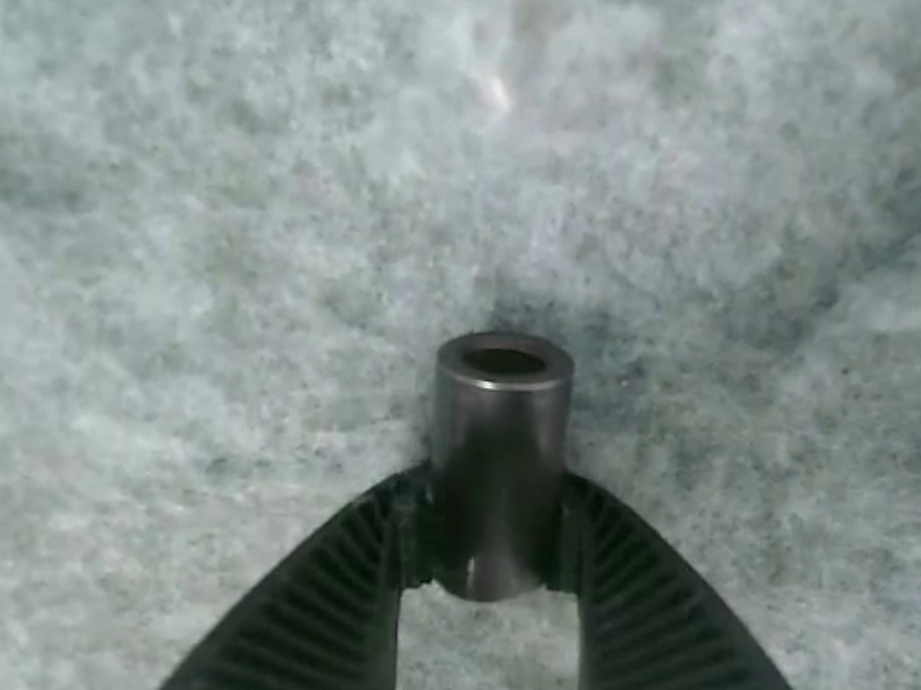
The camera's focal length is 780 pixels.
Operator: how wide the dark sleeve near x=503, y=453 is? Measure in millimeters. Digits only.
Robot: 18
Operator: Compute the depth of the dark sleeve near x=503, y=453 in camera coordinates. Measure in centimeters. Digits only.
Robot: 10.3
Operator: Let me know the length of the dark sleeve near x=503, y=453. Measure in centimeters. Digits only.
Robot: 3.9
